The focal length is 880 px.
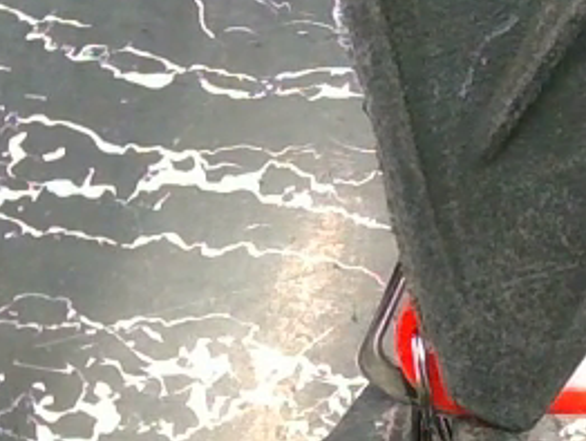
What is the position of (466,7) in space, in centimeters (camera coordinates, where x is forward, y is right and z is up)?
(8.9, 1.8, 2.2)

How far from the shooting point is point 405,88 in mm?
92

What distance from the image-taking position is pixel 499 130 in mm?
92

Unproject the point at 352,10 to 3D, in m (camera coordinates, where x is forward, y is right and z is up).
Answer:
(0.086, 0.006, 0.020)

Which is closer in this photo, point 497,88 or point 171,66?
point 497,88

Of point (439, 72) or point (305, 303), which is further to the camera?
point (305, 303)

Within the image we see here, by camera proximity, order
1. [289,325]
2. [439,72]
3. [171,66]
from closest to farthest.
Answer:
[439,72], [289,325], [171,66]

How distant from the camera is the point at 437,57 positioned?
91mm

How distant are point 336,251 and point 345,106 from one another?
0.272 feet

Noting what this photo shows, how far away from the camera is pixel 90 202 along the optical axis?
47.9 cm

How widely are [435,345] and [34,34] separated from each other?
457 mm

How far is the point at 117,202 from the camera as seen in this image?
0.477 m

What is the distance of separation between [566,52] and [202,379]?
371 mm

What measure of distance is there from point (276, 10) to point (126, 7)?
8.3 centimetres

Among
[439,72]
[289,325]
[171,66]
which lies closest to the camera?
[439,72]

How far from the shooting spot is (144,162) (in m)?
0.484

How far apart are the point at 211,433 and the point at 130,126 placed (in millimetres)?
170

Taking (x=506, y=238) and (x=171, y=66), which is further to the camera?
(x=171, y=66)

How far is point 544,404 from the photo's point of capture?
0.104m

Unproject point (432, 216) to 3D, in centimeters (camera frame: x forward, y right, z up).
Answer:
(9.6, 1.6, 0.0)

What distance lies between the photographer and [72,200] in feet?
1.576

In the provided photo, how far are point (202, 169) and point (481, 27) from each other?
395mm

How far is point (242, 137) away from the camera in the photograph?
483mm
